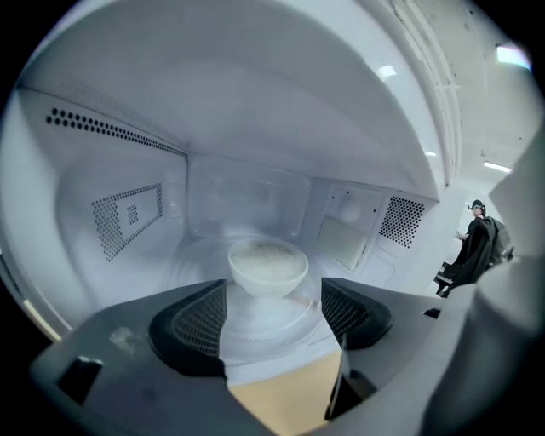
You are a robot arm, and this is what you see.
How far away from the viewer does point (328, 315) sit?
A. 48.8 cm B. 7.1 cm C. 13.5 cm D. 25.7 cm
B. 7.1 cm
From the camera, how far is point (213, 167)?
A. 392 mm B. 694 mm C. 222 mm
C. 222 mm
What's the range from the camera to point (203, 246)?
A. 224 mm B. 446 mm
A. 224 mm
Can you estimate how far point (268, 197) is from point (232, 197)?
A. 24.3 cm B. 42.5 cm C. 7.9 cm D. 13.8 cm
C. 7.9 cm
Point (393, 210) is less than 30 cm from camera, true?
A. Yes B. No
A. Yes
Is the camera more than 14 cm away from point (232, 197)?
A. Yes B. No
A. Yes
